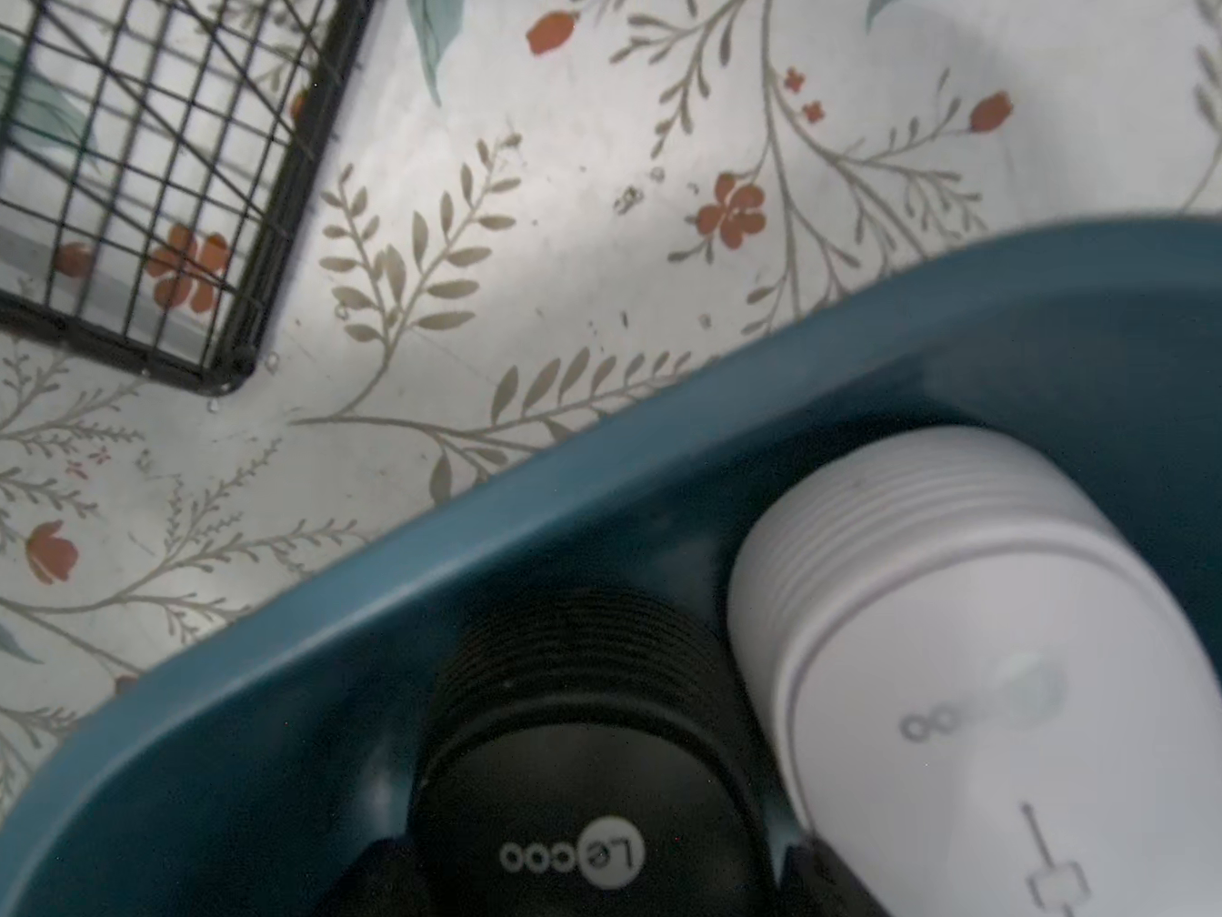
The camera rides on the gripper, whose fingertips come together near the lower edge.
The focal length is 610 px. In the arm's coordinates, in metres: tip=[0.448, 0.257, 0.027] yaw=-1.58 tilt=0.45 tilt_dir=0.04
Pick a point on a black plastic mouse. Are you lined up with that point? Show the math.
Black plastic mouse: pixel (586, 823)
Spot straight below the gripper: (609, 871)
Gap right in the image ≈ -0.003 m
Gap up in the image ≈ 0.014 m
Image right, in the arm's axes = (cos(yaw), sin(yaw)) = (cos(-1.58), sin(-1.58)) = (-0.009, -1.000)
Image up, in the arm's axes = (-sin(yaw), cos(yaw)) = (1.000, -0.009)
Move = gap right * image right + gap up * image up = -0.003 * (-0.009, -1.000) + 0.014 * (1.000, -0.009) = (0.014, 0.003) m
Target = tip + move = (0.448, 0.257) + (0.014, 0.003) = (0.462, 0.260) m
Distance to move = sqrt(0.014^2 + 0.003^2) = 0.014 m
Lined up (within 0.02 m)? 0.014 < 0.02, so yes
